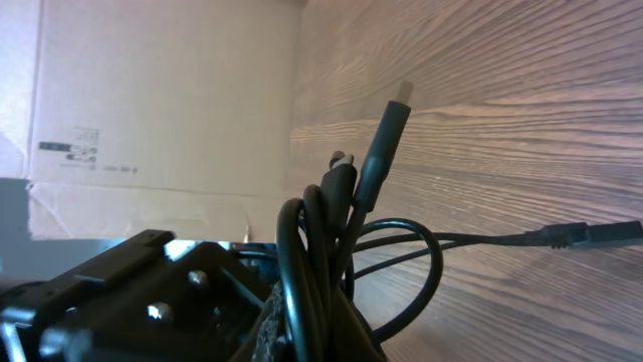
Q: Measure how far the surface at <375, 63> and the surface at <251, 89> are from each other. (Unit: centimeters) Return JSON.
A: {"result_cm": 56.4}
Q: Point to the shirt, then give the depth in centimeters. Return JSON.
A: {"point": null, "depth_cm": null}
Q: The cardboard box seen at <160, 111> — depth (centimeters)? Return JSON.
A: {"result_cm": 93.1}
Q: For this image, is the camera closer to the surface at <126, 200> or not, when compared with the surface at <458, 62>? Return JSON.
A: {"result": false}
